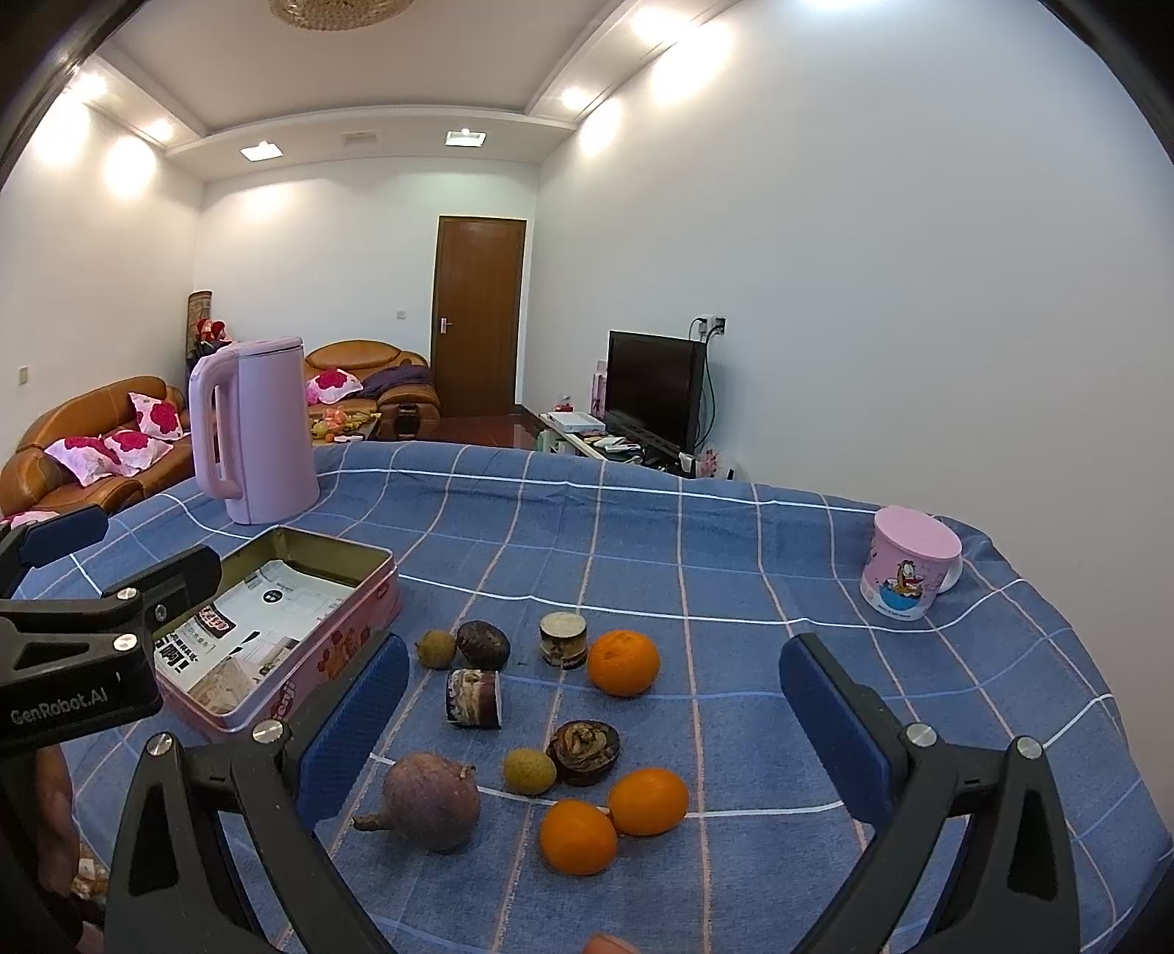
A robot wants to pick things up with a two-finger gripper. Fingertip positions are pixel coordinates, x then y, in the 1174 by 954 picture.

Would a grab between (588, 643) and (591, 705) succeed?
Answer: No

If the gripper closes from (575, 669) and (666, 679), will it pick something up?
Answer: Yes

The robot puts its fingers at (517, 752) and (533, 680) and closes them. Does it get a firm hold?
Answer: No

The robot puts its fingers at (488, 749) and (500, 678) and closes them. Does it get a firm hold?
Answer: Yes

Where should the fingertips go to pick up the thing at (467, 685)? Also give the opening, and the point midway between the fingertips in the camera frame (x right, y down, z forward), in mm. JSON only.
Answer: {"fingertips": [[433, 706], [519, 713]], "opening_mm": 52, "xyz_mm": [-69, 120, 240]}

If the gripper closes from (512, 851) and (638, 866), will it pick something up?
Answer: Yes

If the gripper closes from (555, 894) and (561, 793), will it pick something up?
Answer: Yes

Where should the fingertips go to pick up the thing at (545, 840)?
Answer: [[565, 787], [580, 903]]

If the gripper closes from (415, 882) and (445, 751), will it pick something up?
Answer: Yes

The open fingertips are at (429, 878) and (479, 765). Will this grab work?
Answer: Yes

